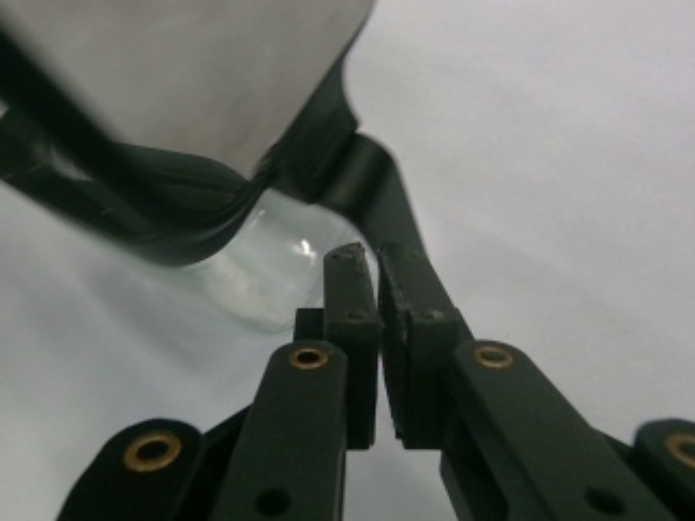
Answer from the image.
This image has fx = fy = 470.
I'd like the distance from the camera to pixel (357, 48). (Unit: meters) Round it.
0.22 meters
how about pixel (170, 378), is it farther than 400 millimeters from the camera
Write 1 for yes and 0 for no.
0
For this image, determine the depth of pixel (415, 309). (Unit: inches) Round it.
3 inches
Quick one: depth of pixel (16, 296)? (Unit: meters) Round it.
0.20 meters
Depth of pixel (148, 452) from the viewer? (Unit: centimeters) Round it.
5 centimeters
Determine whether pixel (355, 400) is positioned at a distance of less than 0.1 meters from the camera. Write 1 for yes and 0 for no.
1
